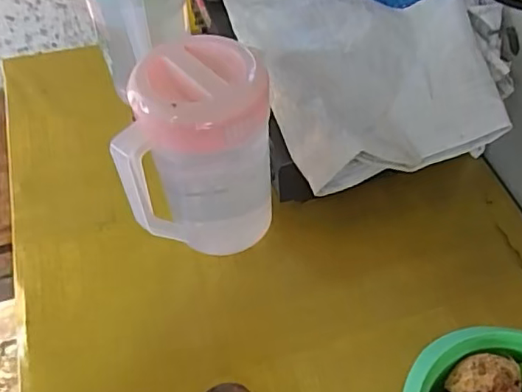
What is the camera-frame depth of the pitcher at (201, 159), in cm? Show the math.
Opposite edges: (193, 35), (194, 251)
True span across the line of sight ≈ 22.8 cm
Span in pixels = sqrt((194 - 193)^2 + (251 - 35)^2) = 216 px
Focal length ≈ 580 px
Depth = focal length * true span / span in pixels = 580 * 22.8 / 216 = 61.2 cm
